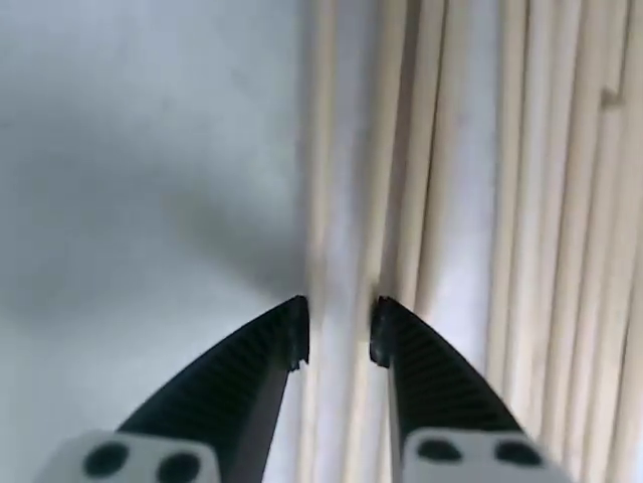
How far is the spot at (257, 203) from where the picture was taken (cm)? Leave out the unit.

12.7

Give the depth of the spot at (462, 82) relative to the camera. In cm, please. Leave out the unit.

11.7

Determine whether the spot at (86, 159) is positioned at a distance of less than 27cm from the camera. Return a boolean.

true

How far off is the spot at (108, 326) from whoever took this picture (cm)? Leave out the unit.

13.3

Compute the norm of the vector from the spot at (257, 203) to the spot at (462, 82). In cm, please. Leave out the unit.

6.3

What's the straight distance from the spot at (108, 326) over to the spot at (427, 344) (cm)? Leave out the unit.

9.2

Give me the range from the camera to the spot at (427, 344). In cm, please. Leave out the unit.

11.0

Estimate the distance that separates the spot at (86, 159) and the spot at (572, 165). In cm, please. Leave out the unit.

13.0

